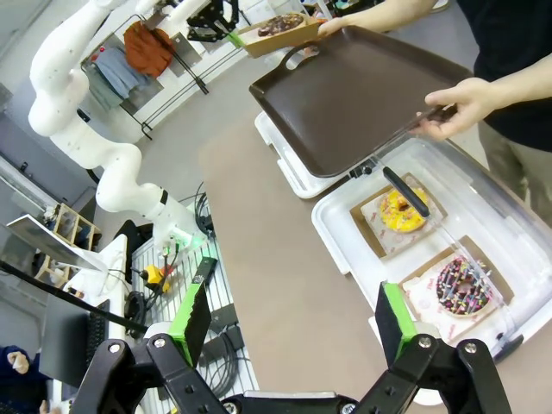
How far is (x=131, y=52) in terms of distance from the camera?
333.1cm

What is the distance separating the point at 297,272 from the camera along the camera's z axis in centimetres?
62.5

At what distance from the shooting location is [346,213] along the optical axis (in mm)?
624

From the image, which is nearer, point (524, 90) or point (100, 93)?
point (524, 90)

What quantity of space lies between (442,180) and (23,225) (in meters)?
1.285

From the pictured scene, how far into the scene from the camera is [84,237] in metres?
3.041

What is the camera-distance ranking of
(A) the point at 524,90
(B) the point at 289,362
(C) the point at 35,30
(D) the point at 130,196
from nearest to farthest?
1. (A) the point at 524,90
2. (B) the point at 289,362
3. (D) the point at 130,196
4. (C) the point at 35,30

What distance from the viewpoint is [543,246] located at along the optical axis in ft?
1.195

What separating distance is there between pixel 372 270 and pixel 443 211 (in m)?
0.167

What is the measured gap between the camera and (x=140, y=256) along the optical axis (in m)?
1.188

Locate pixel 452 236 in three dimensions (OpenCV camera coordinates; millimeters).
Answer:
(304, 39, 481)

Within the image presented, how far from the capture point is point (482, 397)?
0.064 m

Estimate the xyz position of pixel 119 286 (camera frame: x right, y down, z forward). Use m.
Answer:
(-0.599, 0.277, 1.069)

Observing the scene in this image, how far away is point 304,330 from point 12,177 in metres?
4.682

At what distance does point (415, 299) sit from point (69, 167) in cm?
506.9

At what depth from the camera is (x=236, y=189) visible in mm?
882

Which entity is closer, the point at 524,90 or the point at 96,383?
the point at 96,383

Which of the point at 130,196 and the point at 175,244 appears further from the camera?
the point at 175,244

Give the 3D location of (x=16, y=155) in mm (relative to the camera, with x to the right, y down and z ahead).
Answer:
(-3965, -892, 3523)

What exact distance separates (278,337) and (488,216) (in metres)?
0.444

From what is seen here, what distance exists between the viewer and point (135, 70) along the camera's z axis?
354.0 cm

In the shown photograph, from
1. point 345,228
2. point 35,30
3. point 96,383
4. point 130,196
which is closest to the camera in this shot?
point 96,383

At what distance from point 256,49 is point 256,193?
15.51 inches
